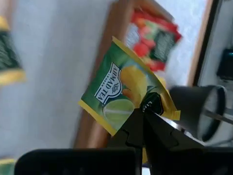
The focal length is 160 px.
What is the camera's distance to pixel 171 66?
1.139 ft

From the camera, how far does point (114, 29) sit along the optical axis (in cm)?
20.3

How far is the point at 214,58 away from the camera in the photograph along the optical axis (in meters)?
2.198

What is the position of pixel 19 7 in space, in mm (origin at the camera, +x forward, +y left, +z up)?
(172, 101, 83)

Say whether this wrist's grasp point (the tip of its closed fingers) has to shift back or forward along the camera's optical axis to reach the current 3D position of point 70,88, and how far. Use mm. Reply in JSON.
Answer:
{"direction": "forward", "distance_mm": 113}

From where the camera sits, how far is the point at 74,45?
8.36 inches

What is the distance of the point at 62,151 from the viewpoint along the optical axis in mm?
35

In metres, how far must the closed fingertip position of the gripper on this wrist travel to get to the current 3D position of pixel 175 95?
0.248

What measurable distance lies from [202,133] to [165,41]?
22.3 centimetres

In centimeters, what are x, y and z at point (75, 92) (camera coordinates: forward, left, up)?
(22.6, 5.7, -0.7)

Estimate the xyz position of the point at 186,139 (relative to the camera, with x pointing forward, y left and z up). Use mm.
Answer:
(61, -28, -21)

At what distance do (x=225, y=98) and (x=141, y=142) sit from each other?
0.338 m

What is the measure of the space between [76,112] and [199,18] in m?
0.369

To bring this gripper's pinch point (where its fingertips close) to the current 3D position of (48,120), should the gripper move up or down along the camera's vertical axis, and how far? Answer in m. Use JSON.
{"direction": "down", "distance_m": 0.024}

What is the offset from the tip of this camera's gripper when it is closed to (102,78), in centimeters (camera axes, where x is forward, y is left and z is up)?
(0.6, 3.0, 2.5)

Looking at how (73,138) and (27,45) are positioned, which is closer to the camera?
(27,45)

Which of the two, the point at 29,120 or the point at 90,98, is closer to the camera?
the point at 90,98

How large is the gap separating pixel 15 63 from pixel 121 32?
0.125m

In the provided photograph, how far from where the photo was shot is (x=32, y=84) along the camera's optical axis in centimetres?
19.3

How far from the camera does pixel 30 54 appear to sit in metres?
0.186

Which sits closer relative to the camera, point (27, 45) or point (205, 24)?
point (27, 45)

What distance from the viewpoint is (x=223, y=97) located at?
31.7cm

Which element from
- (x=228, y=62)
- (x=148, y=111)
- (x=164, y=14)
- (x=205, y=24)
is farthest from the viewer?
(x=228, y=62)

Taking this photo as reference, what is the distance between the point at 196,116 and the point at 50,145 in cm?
24.1

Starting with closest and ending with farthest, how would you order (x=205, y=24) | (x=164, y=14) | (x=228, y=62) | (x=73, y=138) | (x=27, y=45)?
(x=27, y=45) < (x=164, y=14) < (x=73, y=138) < (x=205, y=24) < (x=228, y=62)

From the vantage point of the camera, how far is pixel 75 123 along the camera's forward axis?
0.235m

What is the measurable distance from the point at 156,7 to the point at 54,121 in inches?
8.04
